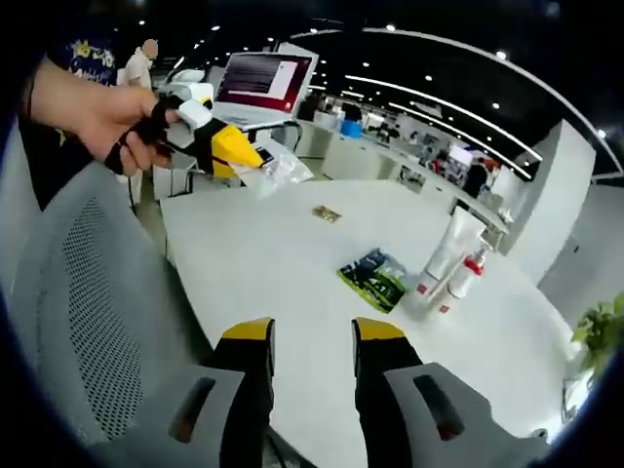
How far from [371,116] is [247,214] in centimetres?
550.6

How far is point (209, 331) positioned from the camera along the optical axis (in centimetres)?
19.9

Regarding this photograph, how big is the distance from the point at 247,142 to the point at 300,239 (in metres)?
0.265

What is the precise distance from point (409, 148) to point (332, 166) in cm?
249.6

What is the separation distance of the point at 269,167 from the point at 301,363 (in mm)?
211

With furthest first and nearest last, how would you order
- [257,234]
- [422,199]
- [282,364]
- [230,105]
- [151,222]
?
[151,222] > [422,199] > [230,105] > [257,234] > [282,364]

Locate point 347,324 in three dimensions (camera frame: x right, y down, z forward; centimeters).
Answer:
(4.7, 13.1, 26.5)

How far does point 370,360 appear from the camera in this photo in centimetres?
7.3

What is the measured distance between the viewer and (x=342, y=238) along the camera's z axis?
452 millimetres

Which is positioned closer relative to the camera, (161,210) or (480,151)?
(161,210)

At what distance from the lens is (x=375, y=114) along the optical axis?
185.41 inches

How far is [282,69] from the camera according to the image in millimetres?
521

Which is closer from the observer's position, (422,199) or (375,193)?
(375,193)

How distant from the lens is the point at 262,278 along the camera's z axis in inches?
11.66

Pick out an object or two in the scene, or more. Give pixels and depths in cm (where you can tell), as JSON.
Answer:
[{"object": "clear plastic bag", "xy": [278, 166]}, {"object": "small square sachet", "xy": [327, 214], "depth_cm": 52.5}, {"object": "green packet", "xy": [373, 275], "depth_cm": 36.4}, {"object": "grey mesh chair", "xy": [88, 292]}, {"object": "white table", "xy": [292, 283], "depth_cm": 30.5}, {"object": "screen", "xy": [266, 83], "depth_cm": 54.6}]

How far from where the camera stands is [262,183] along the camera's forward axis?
0.165 meters

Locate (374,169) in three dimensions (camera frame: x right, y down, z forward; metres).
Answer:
(0.880, -0.886, 2.793)

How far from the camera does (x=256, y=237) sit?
0.372 meters
